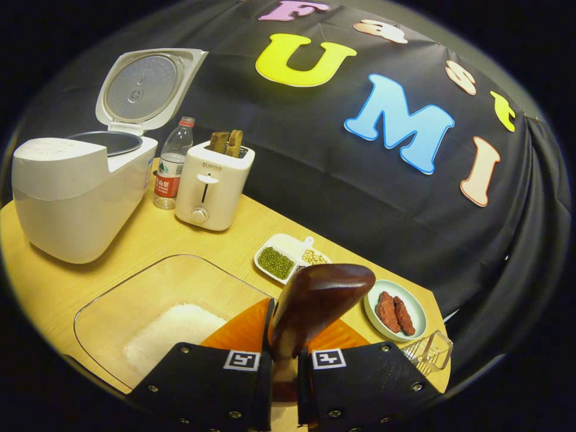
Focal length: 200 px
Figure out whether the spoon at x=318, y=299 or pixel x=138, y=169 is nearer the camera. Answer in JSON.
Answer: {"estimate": "spoon at x=318, y=299"}
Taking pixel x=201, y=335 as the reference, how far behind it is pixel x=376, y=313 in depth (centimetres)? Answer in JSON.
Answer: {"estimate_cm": 13.8}
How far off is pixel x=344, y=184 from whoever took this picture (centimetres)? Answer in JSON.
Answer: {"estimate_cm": 58.2}
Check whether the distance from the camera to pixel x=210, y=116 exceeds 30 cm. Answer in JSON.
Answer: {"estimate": true}
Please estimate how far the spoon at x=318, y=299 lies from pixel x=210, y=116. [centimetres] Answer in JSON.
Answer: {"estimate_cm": 73.4}
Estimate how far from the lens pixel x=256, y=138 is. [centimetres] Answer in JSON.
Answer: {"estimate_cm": 58.0}
